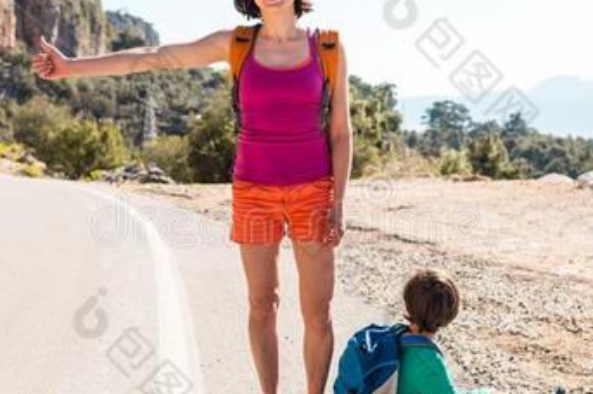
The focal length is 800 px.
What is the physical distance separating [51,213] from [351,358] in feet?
37.7

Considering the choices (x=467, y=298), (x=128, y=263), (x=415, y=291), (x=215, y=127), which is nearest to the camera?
(x=415, y=291)

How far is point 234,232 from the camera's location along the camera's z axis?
12.4 feet

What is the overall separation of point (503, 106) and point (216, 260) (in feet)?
38.3

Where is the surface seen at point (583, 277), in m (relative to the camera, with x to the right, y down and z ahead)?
(3.01, 0.84, 8.44)

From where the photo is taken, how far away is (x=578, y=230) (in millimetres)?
12644

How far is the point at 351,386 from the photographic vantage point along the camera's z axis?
382 cm

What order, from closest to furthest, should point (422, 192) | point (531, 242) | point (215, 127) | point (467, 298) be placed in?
point (467, 298) < point (531, 242) < point (422, 192) < point (215, 127)

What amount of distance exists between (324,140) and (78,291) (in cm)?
429

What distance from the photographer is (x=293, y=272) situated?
335 inches

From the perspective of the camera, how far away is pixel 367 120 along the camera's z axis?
1773 inches

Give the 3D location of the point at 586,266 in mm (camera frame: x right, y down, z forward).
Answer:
(3316, 799, 9177)

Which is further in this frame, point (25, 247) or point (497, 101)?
point (497, 101)

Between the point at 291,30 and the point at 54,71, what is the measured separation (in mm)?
1121

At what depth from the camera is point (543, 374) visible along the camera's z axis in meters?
5.04

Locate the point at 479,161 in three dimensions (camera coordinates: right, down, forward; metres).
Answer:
(11.94, -2.31, 52.40)

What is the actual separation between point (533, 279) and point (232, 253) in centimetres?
351

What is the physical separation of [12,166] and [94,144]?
9118mm

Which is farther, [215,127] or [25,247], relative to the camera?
[215,127]

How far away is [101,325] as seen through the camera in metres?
5.98

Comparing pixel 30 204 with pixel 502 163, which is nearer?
pixel 30 204

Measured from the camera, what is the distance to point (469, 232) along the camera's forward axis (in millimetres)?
12427

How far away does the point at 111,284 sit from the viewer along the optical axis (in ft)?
24.8
